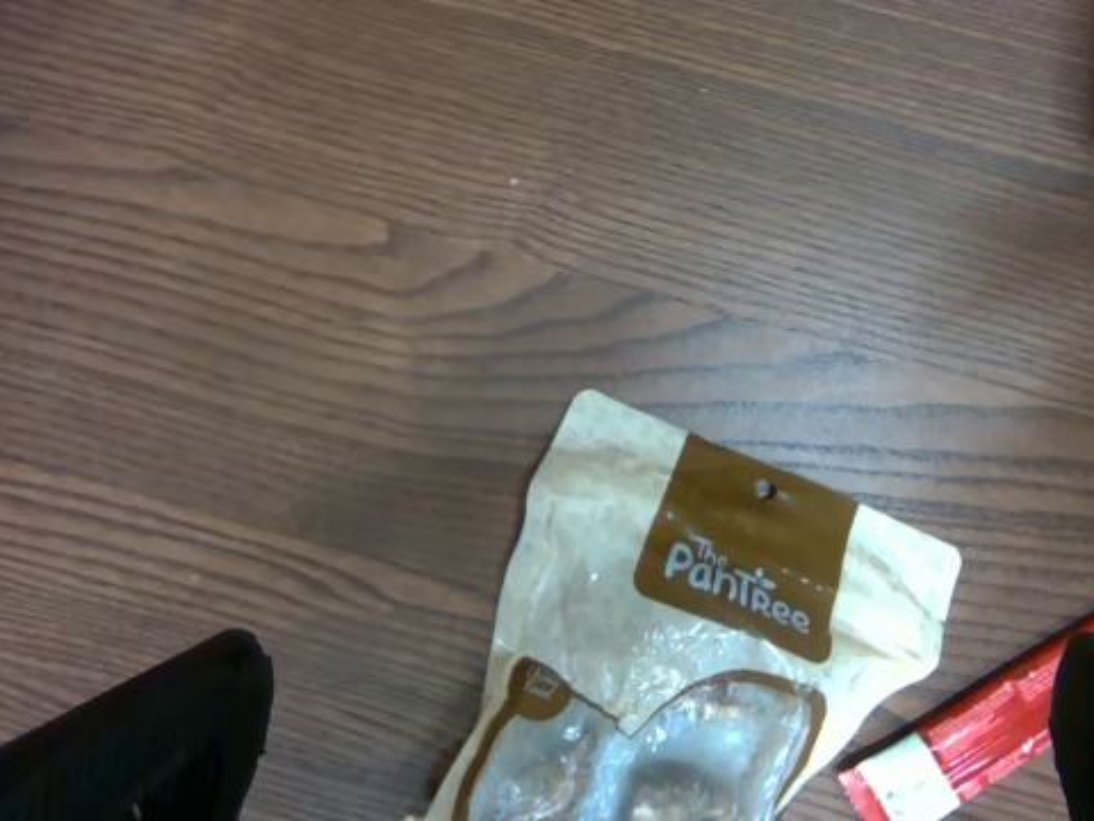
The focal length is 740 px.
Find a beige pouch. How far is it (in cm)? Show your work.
Location: (723, 605)
Edges: (501, 602), (864, 717)
Apparent size = sqrt((864 - 501)^2 + (717 - 602)^2) = 381 px
Physical size: about 13.5 cm
Distance = focal length * physical size / apparent size = 740 * 13.5 / 381 = 26.2 cm
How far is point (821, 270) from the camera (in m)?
0.288
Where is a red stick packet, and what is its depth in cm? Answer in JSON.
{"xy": [972, 742], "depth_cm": 26.6}
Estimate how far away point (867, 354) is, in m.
0.286
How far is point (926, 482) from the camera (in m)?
0.283
